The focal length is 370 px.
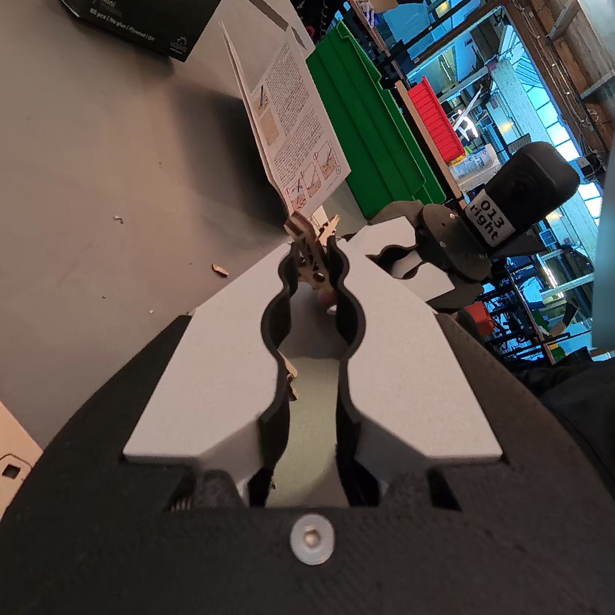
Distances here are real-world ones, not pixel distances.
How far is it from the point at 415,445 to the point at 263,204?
281mm

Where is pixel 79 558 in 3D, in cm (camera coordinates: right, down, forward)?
(-3.1, 3.4, 5.4)

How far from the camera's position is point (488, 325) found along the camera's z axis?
14.888ft

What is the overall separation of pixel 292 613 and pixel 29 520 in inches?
1.62

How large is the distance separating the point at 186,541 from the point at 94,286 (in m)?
0.142

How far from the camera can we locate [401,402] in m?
0.073

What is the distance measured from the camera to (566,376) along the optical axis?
0.380 meters

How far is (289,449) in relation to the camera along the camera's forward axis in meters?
0.222

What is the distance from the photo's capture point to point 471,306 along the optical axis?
4814 millimetres

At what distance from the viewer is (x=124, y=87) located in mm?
231

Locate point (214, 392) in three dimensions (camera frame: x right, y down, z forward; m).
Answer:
(-0.018, 0.017, 0.076)

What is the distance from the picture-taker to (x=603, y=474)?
0.849ft

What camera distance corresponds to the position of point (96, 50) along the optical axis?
0.223 m

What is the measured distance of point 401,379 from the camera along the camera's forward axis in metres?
0.078

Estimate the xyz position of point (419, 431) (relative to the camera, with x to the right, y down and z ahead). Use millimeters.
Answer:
(20, 22, 68)
